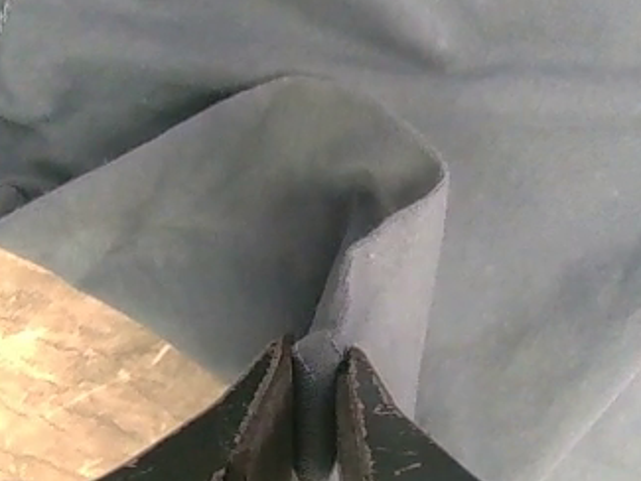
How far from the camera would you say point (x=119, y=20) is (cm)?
Roughly 17.3 cm.
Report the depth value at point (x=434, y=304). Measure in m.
0.227 m or so.
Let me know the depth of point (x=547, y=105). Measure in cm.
Point (x=547, y=105) sits about 20.9 cm away.
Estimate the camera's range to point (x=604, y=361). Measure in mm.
I'd say 255 mm.
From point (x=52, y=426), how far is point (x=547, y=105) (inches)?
Straight line: 6.4 in.
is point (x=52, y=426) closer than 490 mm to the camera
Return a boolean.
true
